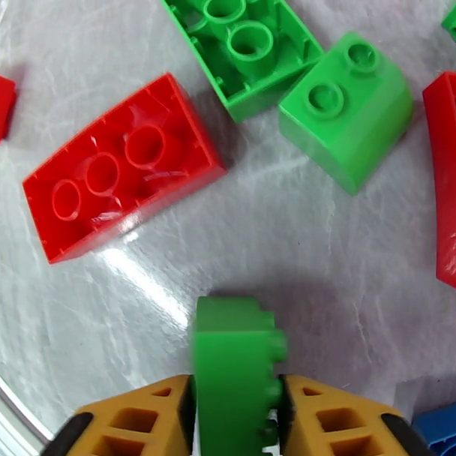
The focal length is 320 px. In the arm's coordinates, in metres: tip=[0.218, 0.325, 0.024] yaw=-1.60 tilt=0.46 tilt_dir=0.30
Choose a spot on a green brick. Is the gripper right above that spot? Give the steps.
Green brick: pixel (345, 115)
Going straight down, the gripper lands at: (240, 387)
Gap right in the image ~ 0.028 m
Gap up in the image ~ 0.076 m
Image right, in the arm's axes = (cos(yaw), sin(yaw)) = (cos(-1.60), sin(-1.60)) = (-0.029, -1.000)
Image up, in the arm's axes = (-sin(yaw), cos(yaw)) = (1.000, -0.029)
Move = gap right * image right + gap up * image up = 0.028 * (-0.029, -1.000) + 0.076 * (1.000, -0.029) = (0.075, -0.030) m
New position = tip + move = (0.218, 0.325) + (0.075, -0.030) = (0.293, 0.295) m
Distance to move = sqrt(0.075**2 + (-0.030)**2) = 0.081 m
Lined up (within 0.02 m)? 0.081 >= 0.02, so no
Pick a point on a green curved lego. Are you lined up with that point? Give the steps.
Green curved lego: pixel (237, 343)
Going straight down, the gripper lands at: (240, 387)
Gap right in the image ~ 0.002 m
Gap up in the image ~ 0.023 m
Image right, in the arm's axes = (cos(yaw), sin(yaw)) = (cos(-1.60), sin(-1.60)) = (-0.029, -1.000)
Image up, in the arm's axes = (-sin(yaw), cos(yaw)) = (1.000, -0.029)
Move = gap right * image right + gap up * image up = 0.002 * (-0.029, -1.000) + 0.023 * (1.000, -0.029) = (0.023, -0.003) m
New position = tip + move = (0.218, 0.325) + (0.023, -0.003) = (0.241, 0.322) m
Distance to move = sqrt(0.023**2 + (-0.003)**2) = 0.023 m
Lined up (within 0.02 m)? 0.023 >= 0.02, so no
